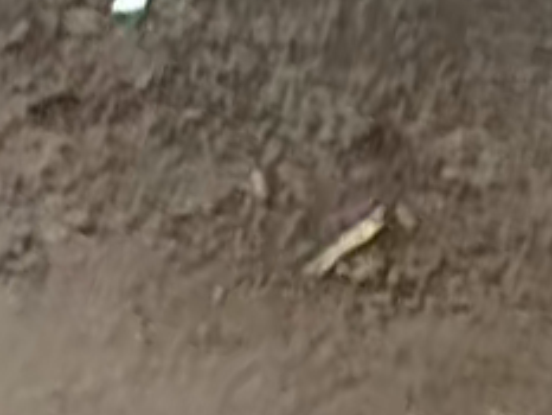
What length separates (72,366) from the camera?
1.059m

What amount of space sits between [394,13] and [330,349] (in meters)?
0.247

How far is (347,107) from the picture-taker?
117.4cm

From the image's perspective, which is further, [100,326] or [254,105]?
[254,105]

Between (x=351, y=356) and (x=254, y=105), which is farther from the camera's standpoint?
(x=254, y=105)

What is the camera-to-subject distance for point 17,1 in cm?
138.7

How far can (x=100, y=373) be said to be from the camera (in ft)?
3.470

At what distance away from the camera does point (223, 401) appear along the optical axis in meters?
1.022

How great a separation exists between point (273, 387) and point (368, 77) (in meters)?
0.265

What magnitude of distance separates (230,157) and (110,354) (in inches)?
7.72

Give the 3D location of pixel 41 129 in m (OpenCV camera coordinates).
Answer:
(-0.181, -0.060, 1.222)

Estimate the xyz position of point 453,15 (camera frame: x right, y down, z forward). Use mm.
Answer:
(122, -132, 1076)

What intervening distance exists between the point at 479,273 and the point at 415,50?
0.173 meters

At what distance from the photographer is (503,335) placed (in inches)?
40.08

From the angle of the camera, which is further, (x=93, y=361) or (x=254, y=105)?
(x=254, y=105)

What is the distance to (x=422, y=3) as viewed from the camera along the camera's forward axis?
1091mm

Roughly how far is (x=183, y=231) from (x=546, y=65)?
0.290m

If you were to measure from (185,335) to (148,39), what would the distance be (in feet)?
1.121

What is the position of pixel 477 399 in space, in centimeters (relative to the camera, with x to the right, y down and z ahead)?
(12.6, 12.0, 98.6)

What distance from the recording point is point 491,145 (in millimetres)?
1102

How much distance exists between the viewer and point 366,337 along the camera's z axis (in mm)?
1040
